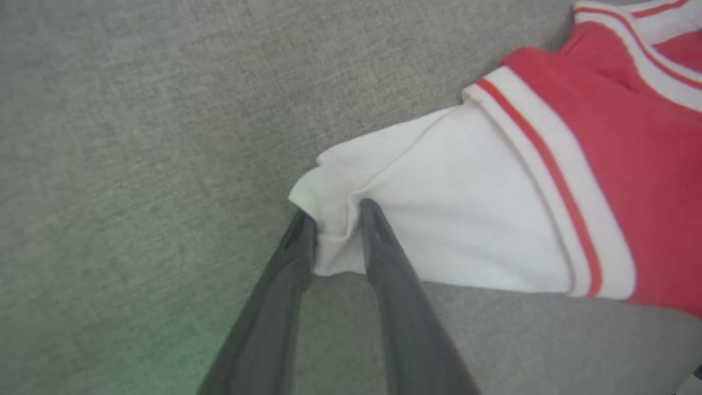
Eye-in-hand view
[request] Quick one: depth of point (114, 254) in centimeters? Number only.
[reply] 8.1
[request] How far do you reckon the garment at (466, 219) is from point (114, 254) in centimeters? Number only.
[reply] 11.6
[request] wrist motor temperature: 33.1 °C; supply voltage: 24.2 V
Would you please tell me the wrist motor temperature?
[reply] The wrist motor temperature is 33.1 °C.
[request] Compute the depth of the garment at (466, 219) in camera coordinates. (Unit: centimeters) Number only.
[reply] 9.6
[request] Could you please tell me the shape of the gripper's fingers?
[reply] They are long and slim, narrowing towards their tips.
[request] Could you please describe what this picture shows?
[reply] Two dark gripper fingers are at the white end of a red and white piece of fabric, which looks like a garment, lying on a plain grey surface.
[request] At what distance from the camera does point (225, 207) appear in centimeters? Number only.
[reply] 8.6
